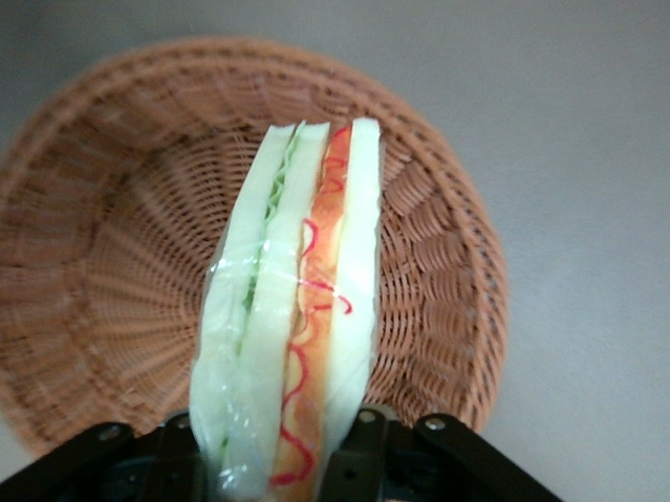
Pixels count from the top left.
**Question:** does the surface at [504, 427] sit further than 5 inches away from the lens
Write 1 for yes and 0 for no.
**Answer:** 1

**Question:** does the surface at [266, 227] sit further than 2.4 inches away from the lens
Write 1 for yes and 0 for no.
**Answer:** 1

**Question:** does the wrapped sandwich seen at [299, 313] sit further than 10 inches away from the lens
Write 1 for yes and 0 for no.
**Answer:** 0

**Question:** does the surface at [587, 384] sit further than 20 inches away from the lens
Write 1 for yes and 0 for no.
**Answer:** 0

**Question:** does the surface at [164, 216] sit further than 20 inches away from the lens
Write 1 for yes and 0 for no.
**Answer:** 0

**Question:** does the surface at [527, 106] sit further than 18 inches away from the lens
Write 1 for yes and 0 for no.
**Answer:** 0

